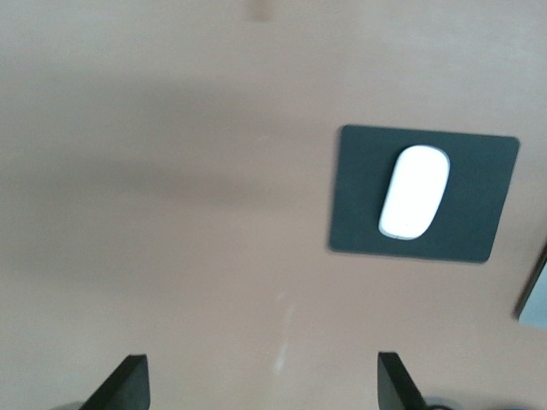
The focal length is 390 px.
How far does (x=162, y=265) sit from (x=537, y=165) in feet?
1.577

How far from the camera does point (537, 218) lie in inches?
17.81

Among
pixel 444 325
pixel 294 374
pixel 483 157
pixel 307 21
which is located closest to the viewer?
pixel 307 21

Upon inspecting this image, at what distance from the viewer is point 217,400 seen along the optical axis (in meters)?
0.600

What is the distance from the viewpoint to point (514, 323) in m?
0.503

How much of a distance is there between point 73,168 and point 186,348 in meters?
0.295

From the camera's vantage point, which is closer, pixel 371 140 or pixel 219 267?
pixel 371 140

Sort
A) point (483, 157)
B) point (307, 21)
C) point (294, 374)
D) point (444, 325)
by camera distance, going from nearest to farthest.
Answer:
point (307, 21) < point (483, 157) < point (444, 325) < point (294, 374)

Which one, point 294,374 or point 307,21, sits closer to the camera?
point 307,21

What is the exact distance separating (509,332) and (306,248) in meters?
0.304

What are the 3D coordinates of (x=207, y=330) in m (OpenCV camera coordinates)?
(-0.095, 0.181, 0.555)

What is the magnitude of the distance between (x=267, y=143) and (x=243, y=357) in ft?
1.048

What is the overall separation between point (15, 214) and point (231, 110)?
32.5cm

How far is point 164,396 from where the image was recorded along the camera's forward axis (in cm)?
60.7

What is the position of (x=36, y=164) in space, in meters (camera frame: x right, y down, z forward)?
(-0.294, -0.051, 0.492)

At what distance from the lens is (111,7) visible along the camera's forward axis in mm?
422

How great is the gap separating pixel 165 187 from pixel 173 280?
0.134 m

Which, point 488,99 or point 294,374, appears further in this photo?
point 294,374

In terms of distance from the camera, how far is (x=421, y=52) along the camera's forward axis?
405mm

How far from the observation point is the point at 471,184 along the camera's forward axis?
1.465 feet

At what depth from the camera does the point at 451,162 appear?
440mm

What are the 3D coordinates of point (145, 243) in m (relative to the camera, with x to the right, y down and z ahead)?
(-0.169, 0.052, 0.516)

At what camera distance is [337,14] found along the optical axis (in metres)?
0.402
